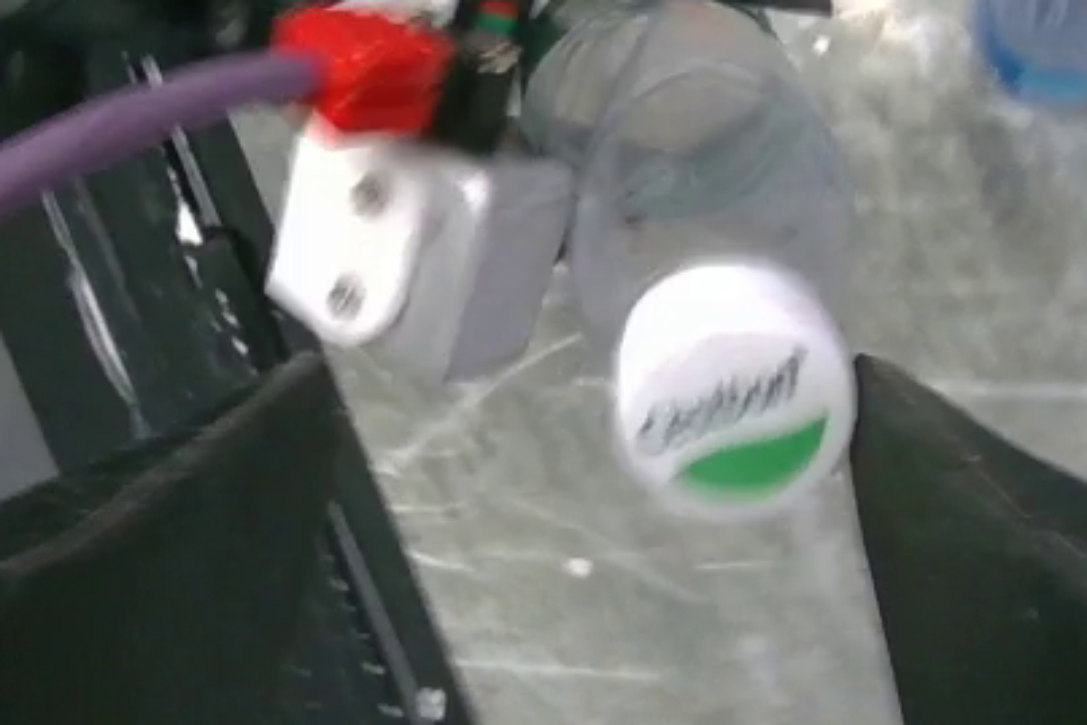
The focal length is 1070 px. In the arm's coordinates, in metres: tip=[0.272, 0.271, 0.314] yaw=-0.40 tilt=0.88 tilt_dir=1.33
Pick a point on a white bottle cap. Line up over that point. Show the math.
White bottle cap: at (732, 416)
Where the gripper would land: (752, 285)
Error right in the picture ~ 0.022 m
Error up in the picture ~ -0.003 m
Picture right, in the arm's axes = (cos(yaw), sin(yaw)) = (cos(-0.40), sin(-0.40)) = (0.921, -0.389)
Picture up, in the arm's axes = (-sin(yaw), cos(yaw)) = (0.389, 0.921)
Move = error right * picture right + error up * picture up = 0.022 * (0.921, -0.389) + (-0.003) * (0.389, 0.921) = (0.019, -0.011) m
Target = tip + move = (0.272, 0.271) + (0.019, -0.011) = (0.291, 0.260) m
Distance to move = sqrt(0.019**2 + (-0.011)**2) = 0.022 m
Lined up already (within 0.02 m)? 0.022 >= 0.02, so no
